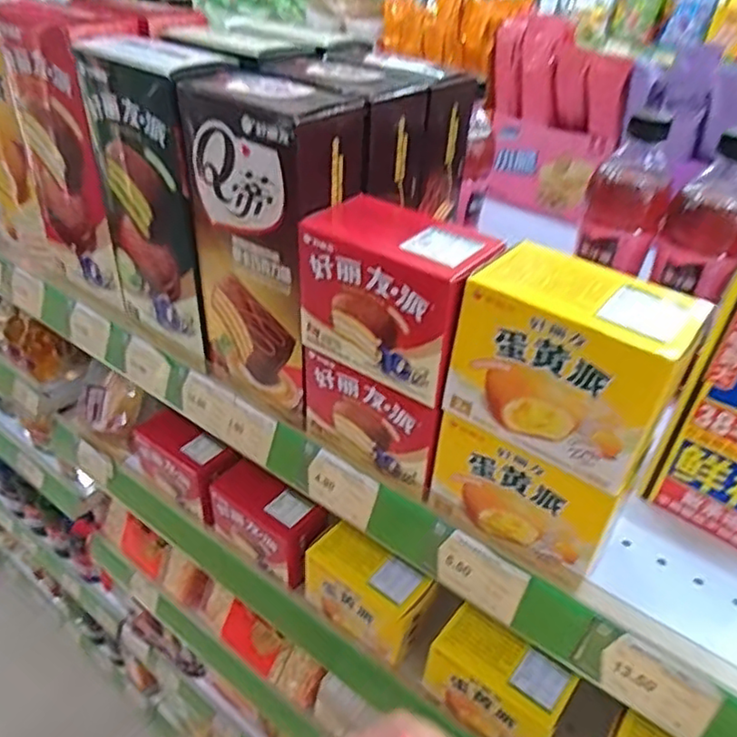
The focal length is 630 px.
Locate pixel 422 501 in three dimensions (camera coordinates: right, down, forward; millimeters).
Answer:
(36, 90, 426)

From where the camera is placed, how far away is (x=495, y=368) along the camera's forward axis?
0.34m

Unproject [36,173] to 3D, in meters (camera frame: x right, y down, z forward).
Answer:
(-0.301, -0.176, 0.577)

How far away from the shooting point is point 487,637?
516 mm

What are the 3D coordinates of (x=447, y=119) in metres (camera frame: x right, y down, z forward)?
(0.057, -0.179, 0.461)

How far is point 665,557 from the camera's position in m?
0.40

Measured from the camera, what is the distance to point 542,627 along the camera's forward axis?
38.5cm

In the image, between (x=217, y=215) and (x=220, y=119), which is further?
(x=217, y=215)

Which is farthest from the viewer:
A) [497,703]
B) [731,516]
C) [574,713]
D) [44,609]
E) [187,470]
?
[44,609]

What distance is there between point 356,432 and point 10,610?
1507mm

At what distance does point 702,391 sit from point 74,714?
1.46 meters

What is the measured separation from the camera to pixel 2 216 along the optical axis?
66.2 cm

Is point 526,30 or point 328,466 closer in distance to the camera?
point 328,466

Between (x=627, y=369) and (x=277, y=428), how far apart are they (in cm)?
27.7

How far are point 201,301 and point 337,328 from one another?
143 millimetres

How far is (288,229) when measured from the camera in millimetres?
386

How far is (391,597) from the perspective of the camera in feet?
1.78

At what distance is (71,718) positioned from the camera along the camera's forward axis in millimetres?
1337

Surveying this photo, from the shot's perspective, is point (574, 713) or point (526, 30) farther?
point (526, 30)

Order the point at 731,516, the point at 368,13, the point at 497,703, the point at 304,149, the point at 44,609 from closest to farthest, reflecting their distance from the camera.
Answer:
the point at 304,149, the point at 731,516, the point at 497,703, the point at 368,13, the point at 44,609

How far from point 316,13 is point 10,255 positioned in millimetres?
534

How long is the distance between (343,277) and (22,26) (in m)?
0.34

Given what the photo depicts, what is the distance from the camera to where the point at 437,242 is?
0.36m
